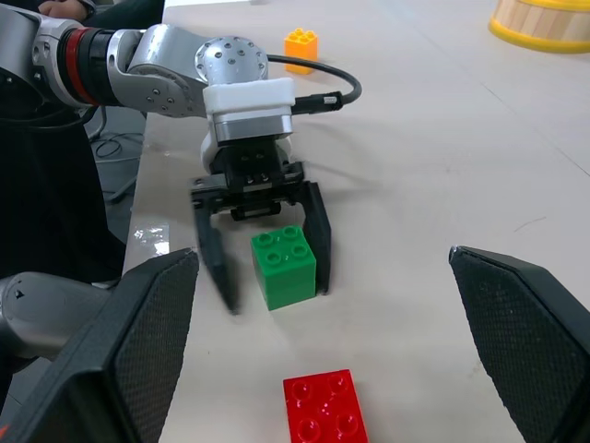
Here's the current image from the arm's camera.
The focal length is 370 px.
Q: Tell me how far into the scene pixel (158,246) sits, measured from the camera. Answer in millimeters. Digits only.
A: 258
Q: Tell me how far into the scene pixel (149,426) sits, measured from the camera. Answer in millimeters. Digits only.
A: 67
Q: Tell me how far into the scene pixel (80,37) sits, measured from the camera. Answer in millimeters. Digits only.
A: 265
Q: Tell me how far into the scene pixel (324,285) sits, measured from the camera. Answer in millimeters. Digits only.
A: 227
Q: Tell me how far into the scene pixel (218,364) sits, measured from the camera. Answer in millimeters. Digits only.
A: 200
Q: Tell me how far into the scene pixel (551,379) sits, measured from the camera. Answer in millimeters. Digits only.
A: 63
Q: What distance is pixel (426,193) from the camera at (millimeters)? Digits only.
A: 294
